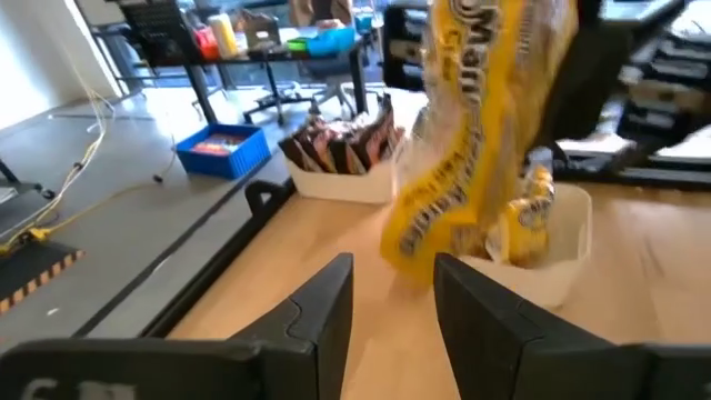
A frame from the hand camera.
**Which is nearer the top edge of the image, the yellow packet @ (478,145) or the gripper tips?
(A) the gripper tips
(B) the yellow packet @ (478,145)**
(B)

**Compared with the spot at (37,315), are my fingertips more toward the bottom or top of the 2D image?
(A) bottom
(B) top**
(B)

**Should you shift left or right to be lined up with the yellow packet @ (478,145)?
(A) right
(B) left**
(A)

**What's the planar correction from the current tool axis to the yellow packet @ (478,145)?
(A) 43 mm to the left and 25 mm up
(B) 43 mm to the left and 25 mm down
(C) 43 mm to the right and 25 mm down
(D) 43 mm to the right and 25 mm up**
(D)

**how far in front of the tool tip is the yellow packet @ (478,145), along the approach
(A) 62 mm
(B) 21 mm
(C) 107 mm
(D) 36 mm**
(A)

